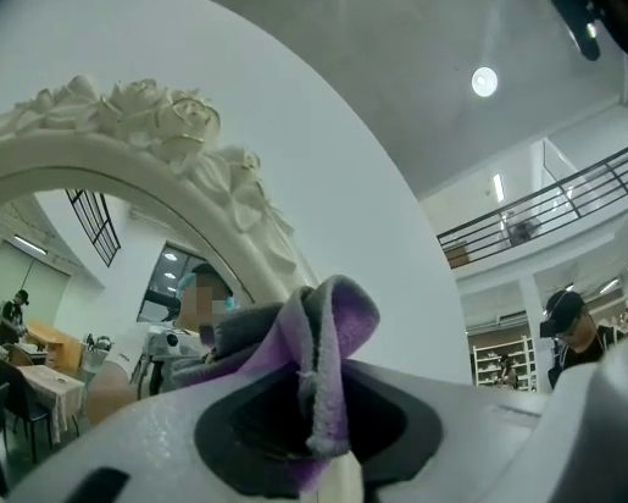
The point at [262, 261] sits 127 millimetres from the camera.
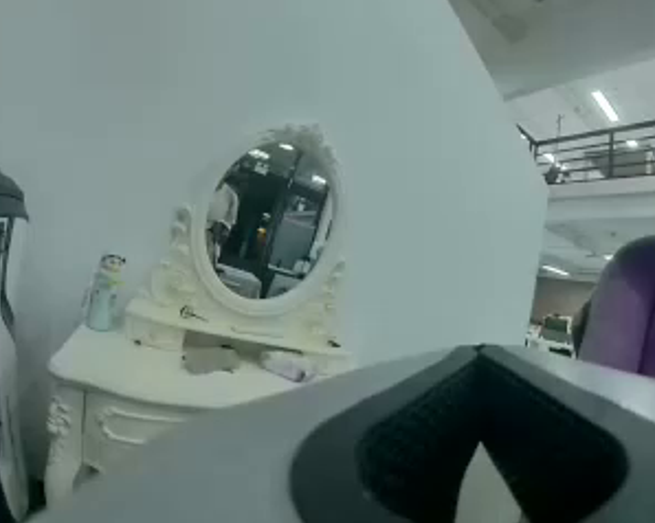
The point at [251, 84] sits 1176 millimetres from the camera.
